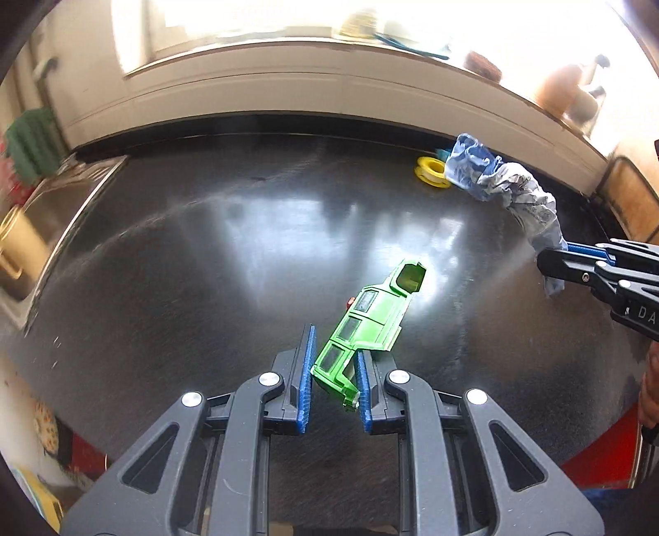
depth at the spot at pixel (269, 205) - 29.0cm
farthest of the spot at pixel (239, 194) and the spot at pixel (535, 348) - the spot at pixel (239, 194)
distance from camera to the spot at pixel (358, 364) - 8.8cm
the spot at pixel (358, 364) to the spot at pixel (499, 141) dist - 51.0cm
the spot at pixel (390, 252) camera distance - 26.2cm
greater camera distance (the spot at pixel (358, 283), the spot at pixel (499, 141)) - the spot at pixel (499, 141)
